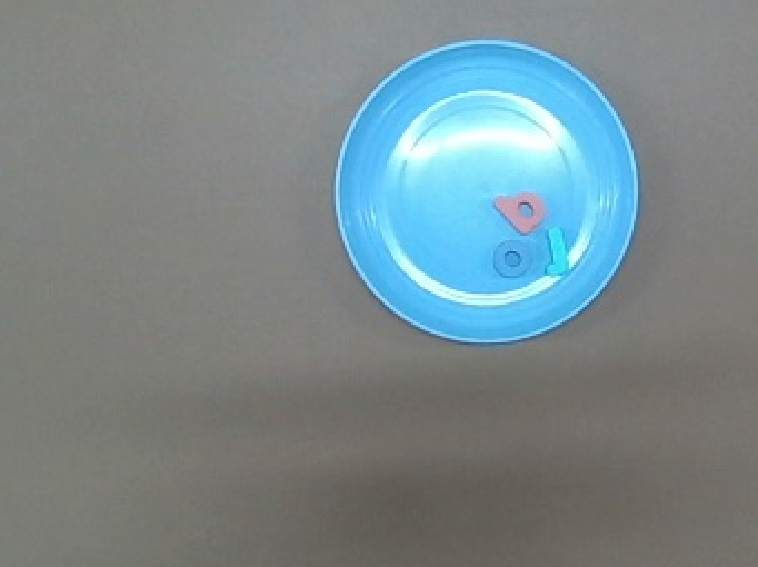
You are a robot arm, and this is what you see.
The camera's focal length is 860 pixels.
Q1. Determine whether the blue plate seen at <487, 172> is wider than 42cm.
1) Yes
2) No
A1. 2) No

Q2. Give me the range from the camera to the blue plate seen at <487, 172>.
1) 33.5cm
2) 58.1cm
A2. 2) 58.1cm

